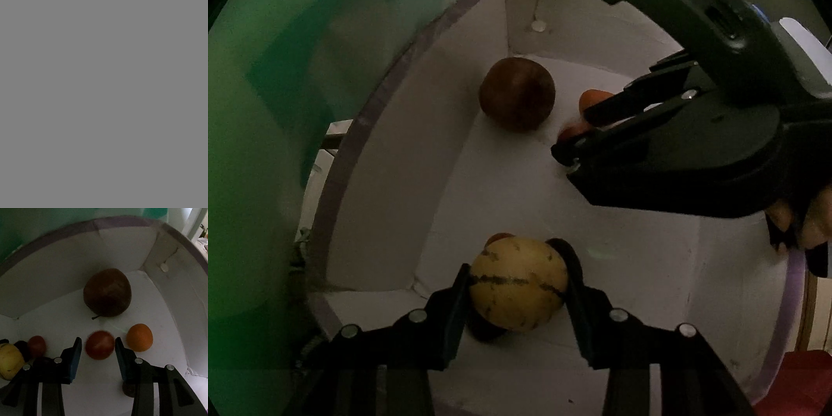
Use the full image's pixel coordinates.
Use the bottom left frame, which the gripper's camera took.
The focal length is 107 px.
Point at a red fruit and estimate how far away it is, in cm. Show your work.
Location: (100, 344)
Edges: (99, 330), (99, 360)
Apparent span = 360 - 330 = 30 px
True span ≈ 3.2 cm
Depth = focal length × true span / apparent span = 107 × 3.2 / 30 = 11.4 cm
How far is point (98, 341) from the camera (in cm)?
10.6
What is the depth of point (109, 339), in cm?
11.0
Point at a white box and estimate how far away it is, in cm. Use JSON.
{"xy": [62, 282], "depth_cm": 15.1}
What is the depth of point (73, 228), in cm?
8.1
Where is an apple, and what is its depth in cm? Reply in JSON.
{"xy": [107, 292], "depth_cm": 12.0}
